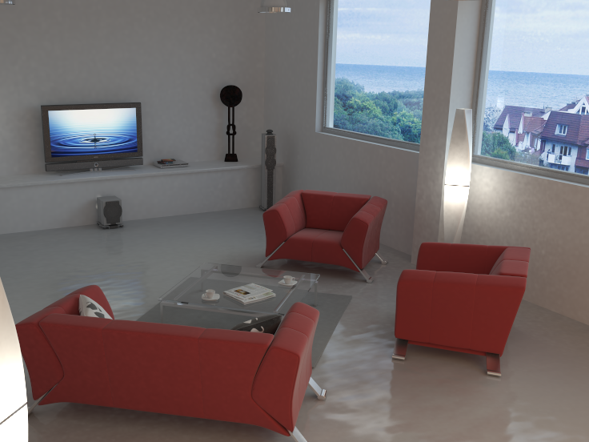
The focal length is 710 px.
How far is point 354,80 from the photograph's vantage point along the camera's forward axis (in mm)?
9258

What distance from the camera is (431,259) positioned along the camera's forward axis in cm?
631

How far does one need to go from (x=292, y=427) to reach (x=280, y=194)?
6.93 meters

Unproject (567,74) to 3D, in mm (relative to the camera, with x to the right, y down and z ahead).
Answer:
(2416, -1290, 6527)

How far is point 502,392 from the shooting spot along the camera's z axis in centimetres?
509

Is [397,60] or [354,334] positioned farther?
[397,60]

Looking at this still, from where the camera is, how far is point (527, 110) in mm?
6938

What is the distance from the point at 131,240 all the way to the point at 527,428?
5.53 m

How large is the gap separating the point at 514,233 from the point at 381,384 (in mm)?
2644

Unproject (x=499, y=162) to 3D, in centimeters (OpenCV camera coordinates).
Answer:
(204, -58, 726)

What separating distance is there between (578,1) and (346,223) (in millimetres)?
3103

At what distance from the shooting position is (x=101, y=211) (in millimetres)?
9240

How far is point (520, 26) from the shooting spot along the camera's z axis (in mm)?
6924

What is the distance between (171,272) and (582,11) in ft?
15.1

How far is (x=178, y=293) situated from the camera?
6051 mm

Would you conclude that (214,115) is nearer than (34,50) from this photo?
No

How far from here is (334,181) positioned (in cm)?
963

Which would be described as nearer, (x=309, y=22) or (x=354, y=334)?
(x=354, y=334)

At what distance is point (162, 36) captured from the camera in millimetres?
10040

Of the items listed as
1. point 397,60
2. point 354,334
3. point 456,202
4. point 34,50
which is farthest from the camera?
point 34,50

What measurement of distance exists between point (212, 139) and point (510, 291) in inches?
254

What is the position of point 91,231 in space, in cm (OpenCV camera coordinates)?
(-265, 13, 914)

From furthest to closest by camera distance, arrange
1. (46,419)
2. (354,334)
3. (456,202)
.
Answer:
(456,202) > (354,334) > (46,419)
